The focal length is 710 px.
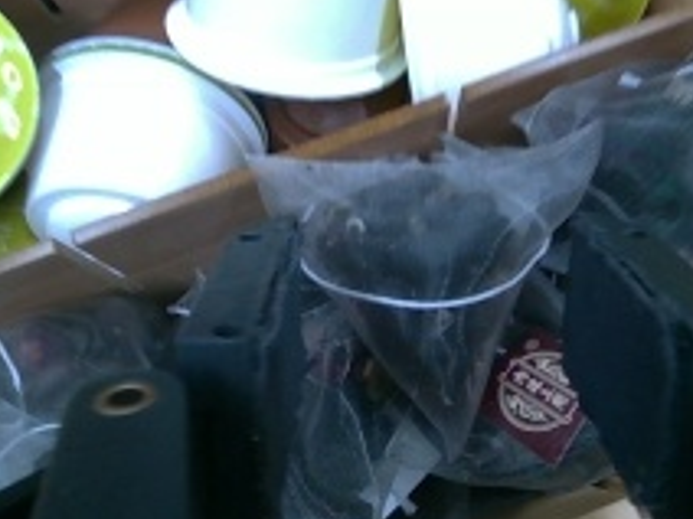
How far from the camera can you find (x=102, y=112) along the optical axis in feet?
0.455

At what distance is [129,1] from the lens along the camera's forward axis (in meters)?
0.162

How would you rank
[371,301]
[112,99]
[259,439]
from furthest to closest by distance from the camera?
[112,99] > [371,301] > [259,439]

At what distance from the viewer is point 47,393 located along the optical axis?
129 mm

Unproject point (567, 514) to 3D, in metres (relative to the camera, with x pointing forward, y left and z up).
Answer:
(0.105, -0.033, -0.037)

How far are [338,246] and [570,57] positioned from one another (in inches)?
2.01

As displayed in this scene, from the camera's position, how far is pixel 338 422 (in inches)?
4.86

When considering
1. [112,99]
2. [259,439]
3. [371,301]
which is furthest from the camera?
[112,99]

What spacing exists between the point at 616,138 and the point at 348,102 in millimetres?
55

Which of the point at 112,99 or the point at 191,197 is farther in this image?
the point at 112,99

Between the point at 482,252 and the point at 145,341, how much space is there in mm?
65

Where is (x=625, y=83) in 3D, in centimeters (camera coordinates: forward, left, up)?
(11.8, -4.8, 3.0)

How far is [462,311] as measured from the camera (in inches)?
4.48

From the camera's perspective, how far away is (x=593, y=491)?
4.38 inches

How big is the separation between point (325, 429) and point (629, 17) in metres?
0.111

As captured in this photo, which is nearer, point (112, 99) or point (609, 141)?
point (609, 141)

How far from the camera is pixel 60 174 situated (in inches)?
5.40

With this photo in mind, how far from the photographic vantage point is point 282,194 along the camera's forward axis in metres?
0.115

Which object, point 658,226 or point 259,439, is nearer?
point 259,439

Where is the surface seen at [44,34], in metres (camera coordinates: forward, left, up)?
(0.166, 0.071, 0.053)

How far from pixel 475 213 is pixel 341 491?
0.172 feet

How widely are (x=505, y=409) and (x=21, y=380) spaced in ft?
0.281

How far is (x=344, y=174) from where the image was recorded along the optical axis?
0.115m
